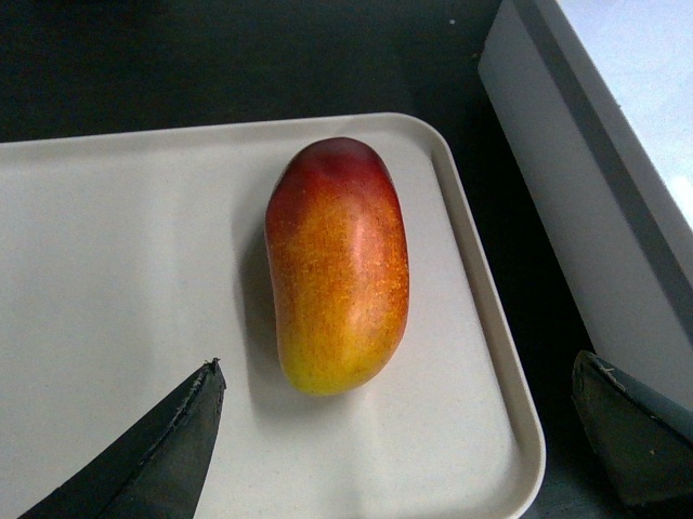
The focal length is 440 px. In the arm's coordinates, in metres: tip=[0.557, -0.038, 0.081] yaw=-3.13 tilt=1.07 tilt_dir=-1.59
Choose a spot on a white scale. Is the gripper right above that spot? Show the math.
White scale: at (607, 162)
Where the gripper would land: (369, 437)
Gap right in the picture: about 0.084 m
Gap up in the picture: about 0.080 m
Picture right, in the arm's axes = (cos(yaw), sin(yaw)) = (cos(-3.13), sin(-3.13)) = (-1.000, -0.012)
Picture up, in the arm's axes = (-sin(yaw), cos(yaw)) = (0.012, -1.000)
Move = gap right * picture right + gap up * picture up = 0.084 * (-1.000, -0.012) + 0.080 * (0.012, -1.000) = (-0.083, -0.081) m
Goal = tip + move = (0.557, -0.038) + (-0.083, -0.081) = (0.474, -0.119) m
Length of the move = sqrt((-0.083)^2 + (-0.081)^2) = 0.116 m
Lined up (within 0.02 m)? 0.116 >= 0.02, so no
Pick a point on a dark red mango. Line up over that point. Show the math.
Dark red mango: at (337, 266)
Where the gripper would land: (369, 437)
Gap right in the picture: about -0.013 m
Gap up in the picture: about 0.052 m
Picture right, in the arm's axes = (cos(yaw), sin(yaw)) = (cos(-3.13), sin(-3.13)) = (-1.000, -0.012)
Picture up, in the arm's axes = (-sin(yaw), cos(yaw)) = (0.012, -1.000)
Move = gap right * picture right + gap up * picture up = -0.013 * (-1.000, -0.012) + 0.052 * (0.012, -1.000) = (0.014, -0.052) m
Goal = tip + move = (0.557, -0.038) + (0.014, -0.052) = (0.571, -0.090) m
Length of the move = sqrt(0.014^2 + (-0.052)^2) = 0.054 m
Lined up already (within 0.02 m)? 0.054 >= 0.02, so no
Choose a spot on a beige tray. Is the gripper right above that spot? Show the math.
Beige tray: at (109, 270)
Where the gripper would land: (369, 437)
Gap right in the picture: about -0.126 m
Gap up in the picture: about 0.078 m
Picture right, in the arm's axes = (cos(yaw), sin(yaw)) = (cos(-3.13), sin(-3.13)) = (-1.000, -0.012)
Picture up, in the arm's axes = (-sin(yaw), cos(yaw)) = (0.012, -1.000)
Move = gap right * picture right + gap up * picture up = -0.126 * (-1.000, -0.012) + 0.078 * (0.012, -1.000) = (0.127, -0.076) m
Goal = tip + move = (0.557, -0.038) + (0.127, -0.076) = (0.684, -0.114) m
Length of the move = sqrt(0.127^2 + (-0.076)^2) = 0.148 m
Lined up (within 0.02 m)? 0.148 >= 0.02, so no
